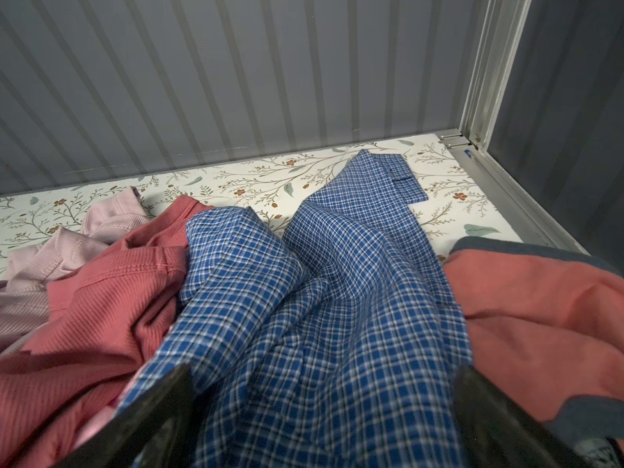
* **gripper tip distance to the bright pink cloth near 32,397:** 11.7 cm
